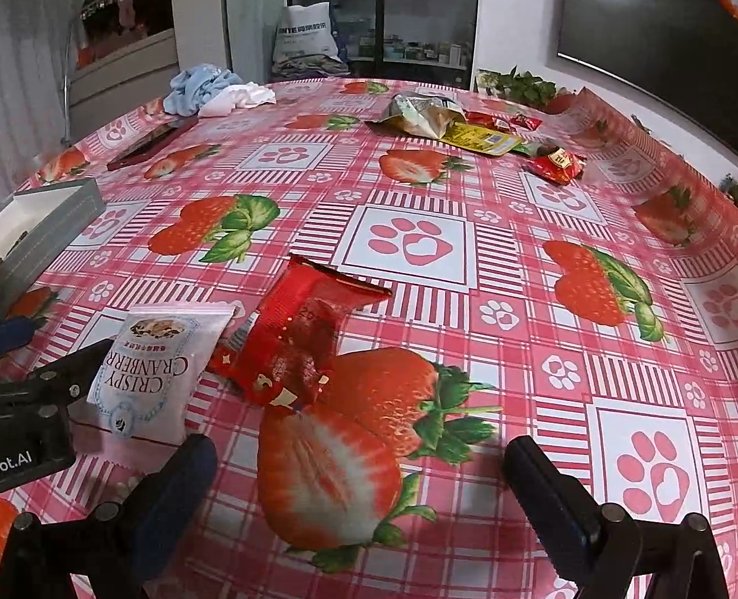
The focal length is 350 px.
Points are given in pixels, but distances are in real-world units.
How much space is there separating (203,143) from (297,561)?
414mm

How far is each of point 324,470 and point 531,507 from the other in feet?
0.220

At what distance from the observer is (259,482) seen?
0.098 metres

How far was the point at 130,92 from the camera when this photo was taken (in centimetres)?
140.5

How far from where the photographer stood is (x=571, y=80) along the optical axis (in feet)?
4.852

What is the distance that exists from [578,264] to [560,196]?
0.363 ft

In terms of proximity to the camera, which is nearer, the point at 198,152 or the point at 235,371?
the point at 235,371

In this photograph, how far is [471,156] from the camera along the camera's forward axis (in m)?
0.312

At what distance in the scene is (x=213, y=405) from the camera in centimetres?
11.8

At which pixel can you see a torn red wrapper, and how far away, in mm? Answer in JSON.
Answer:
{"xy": [295, 344], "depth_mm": 118}

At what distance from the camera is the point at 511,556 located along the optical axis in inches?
3.19

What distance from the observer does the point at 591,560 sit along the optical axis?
4.7 centimetres

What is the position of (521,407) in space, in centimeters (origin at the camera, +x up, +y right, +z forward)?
(-4.1, 6.0, 12.2)

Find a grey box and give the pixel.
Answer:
[58, 219]

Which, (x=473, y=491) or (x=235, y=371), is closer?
(x=473, y=491)

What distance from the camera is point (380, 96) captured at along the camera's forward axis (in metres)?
0.520

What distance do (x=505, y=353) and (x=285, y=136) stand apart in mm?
321

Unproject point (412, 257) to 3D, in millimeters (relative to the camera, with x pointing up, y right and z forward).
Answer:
(23, 23, 185)

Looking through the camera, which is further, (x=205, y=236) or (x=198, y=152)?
(x=198, y=152)
